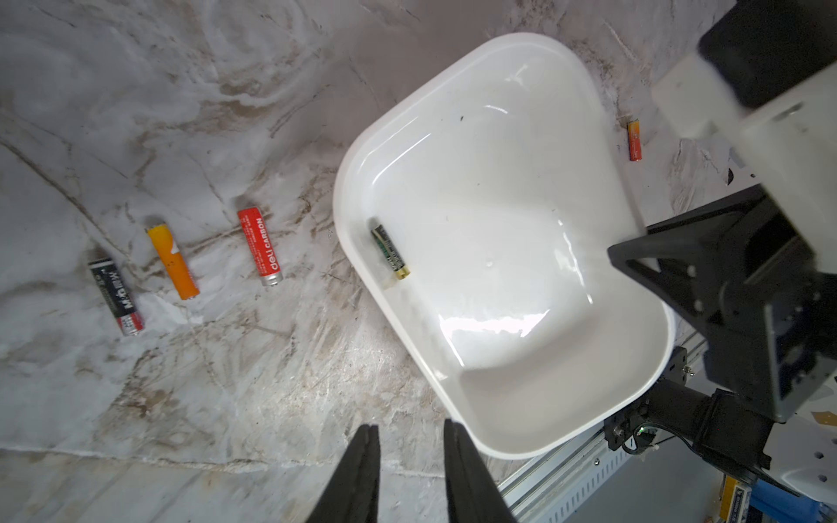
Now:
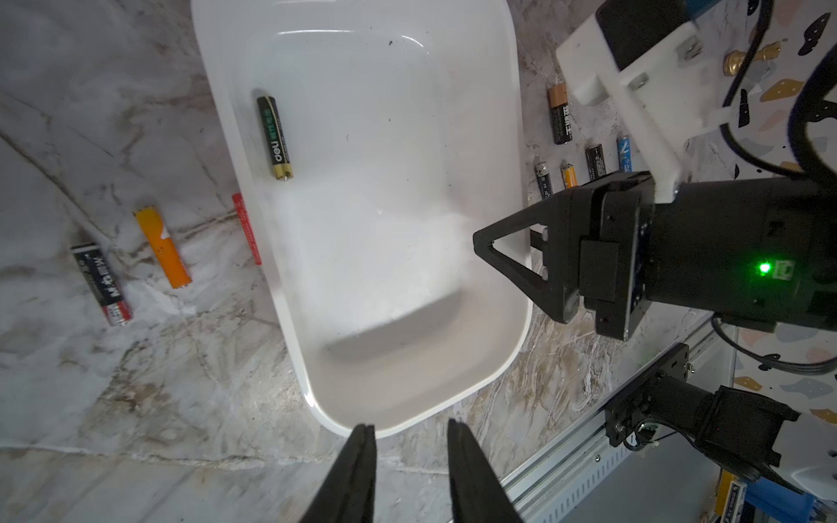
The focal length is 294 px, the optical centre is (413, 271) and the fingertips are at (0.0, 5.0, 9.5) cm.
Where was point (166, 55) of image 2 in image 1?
[176, 83]
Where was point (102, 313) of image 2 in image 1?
[116, 323]
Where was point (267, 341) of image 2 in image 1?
[270, 348]
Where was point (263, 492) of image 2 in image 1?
[266, 495]
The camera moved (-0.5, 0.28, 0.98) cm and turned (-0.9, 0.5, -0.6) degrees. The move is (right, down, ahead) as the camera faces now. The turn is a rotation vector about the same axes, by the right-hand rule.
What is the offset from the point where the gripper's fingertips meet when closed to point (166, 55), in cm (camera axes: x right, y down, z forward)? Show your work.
Same point in image 1: (176, 83)
Lens distortion: small
Corrected for the turn = (176, 83) rotated by (0.9, -0.5, 0.6) degrees = (171, 73)
Shift in y = 73 − 55 = 18 px
Pixels from centre = 73 − 271 = -198 px
Depth = (focal length × move down − pixels from centre × move ahead) ÷ shift = (294 × 0.28 − (-198) × 0.98) ÷ 18 = (82.32 − (-194.04)) ÷ 18 = 276.36 ÷ 18 = 15.4 cm
Right of the camera ≈ -13.0 cm
Down from the camera ≈ -10.7 cm
Offset = (right, down, depth) − fingertips = (-13.0, -10.7, 15.4) − (0.0, 5.0, 9.5) = (-13.0, -15.7, 5.9) cm
If I closed now, would that point be between the fingertips? no
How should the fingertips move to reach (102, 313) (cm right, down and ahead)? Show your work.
Same point in image 1: (116, 323)
Lens distortion: small
Corrected for the turn = (116, 323) rotated by (0.9, -0.5, 0.6) degrees = (111, 316)
Shift in x = 111 − 102 = 9 px, too small to triangulate
Estimated depth ≈ 16.4 cm
Right of the camera ≈ -17.4 cm
Down from the camera ≈ 2.1 cm
Offset = (right, down, depth) − fingertips = (-17.4, 2.1, 16.4) − (0.0, 5.0, 9.5) = (-17.4, -2.9, 6.9) cm
If I closed now, would that point be between the fingertips? no
